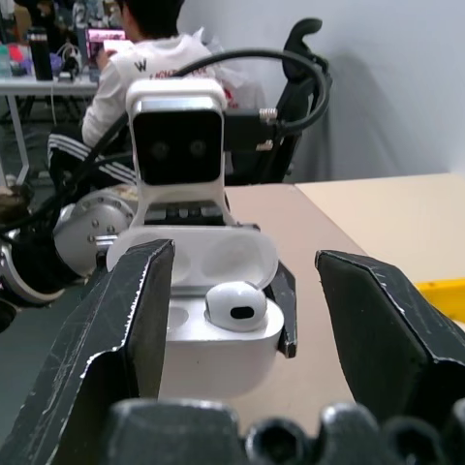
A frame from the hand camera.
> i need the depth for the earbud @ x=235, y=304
Roughly 12.4 cm
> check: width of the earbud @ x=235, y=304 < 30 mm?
Yep
